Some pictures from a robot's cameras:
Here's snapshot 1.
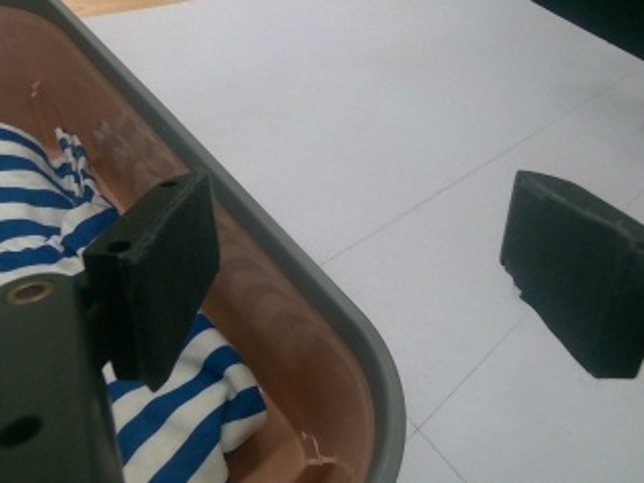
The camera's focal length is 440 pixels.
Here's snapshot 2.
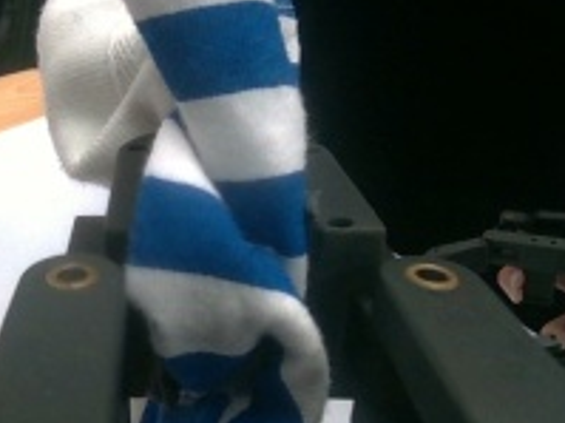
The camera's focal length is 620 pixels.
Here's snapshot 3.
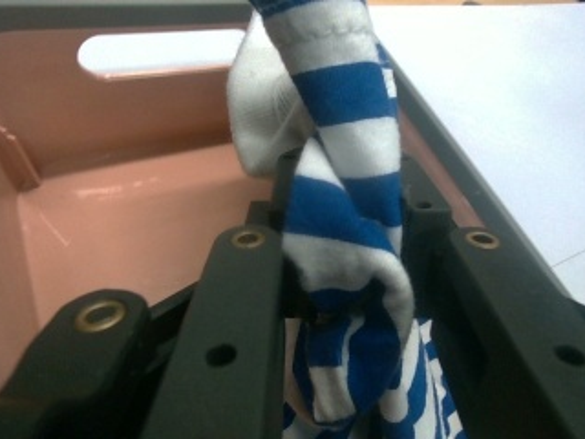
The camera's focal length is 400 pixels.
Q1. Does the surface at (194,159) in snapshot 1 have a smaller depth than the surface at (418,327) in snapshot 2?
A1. No.

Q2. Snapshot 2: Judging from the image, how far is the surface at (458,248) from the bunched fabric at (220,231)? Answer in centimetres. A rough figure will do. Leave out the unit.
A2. 36

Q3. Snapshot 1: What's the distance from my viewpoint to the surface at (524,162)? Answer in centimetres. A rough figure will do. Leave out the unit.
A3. 34

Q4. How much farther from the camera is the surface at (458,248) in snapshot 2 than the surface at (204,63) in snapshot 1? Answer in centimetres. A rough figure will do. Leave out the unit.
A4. 7

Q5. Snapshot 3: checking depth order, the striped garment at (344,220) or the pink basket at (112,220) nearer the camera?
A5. striped garment

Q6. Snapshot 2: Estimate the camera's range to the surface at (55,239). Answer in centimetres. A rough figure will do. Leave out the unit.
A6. 40

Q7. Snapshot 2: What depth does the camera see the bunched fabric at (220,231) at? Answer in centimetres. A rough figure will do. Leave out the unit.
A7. 8

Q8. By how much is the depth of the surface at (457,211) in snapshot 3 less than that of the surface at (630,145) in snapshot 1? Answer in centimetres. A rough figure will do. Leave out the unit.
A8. 20

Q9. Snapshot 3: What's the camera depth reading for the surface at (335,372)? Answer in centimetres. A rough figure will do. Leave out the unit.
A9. 8

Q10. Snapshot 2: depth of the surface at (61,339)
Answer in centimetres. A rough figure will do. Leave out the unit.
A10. 6

